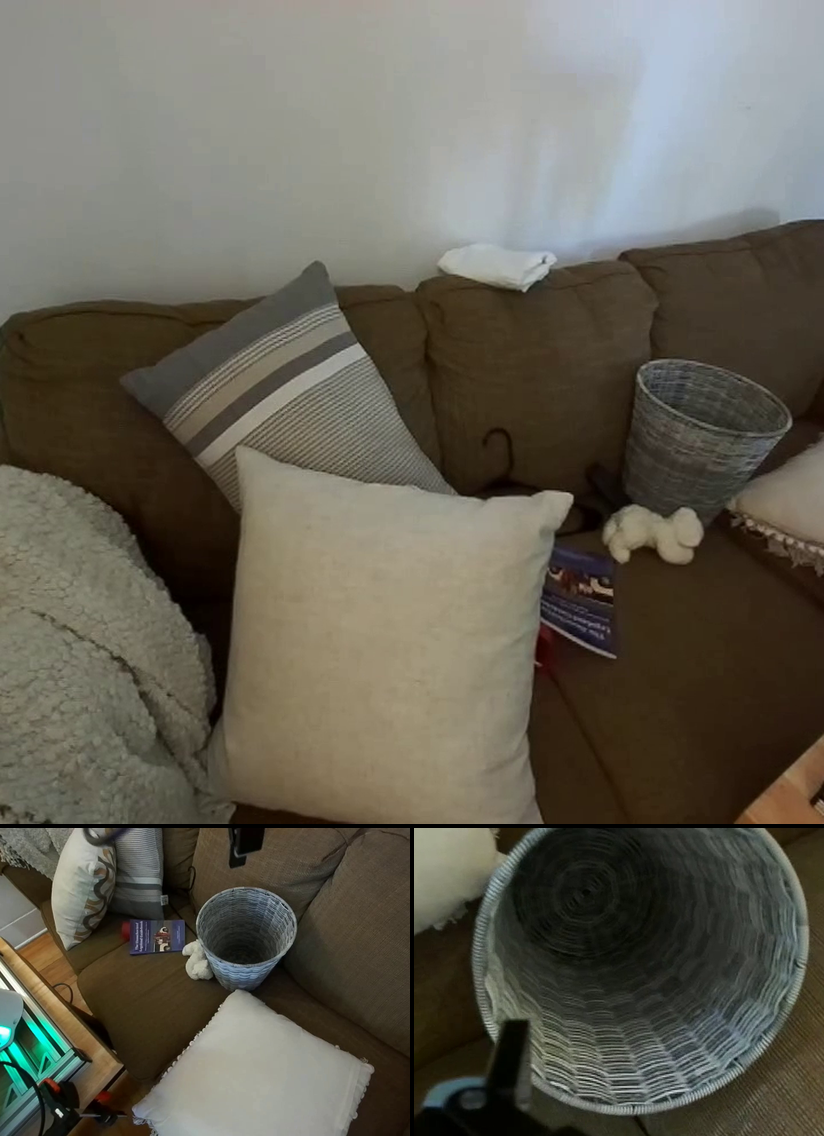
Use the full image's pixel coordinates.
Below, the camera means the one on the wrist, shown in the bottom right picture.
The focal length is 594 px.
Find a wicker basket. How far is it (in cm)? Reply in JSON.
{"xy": [641, 954], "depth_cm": 73.2}
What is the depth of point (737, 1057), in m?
0.566
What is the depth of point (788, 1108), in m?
0.551
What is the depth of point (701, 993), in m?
0.631
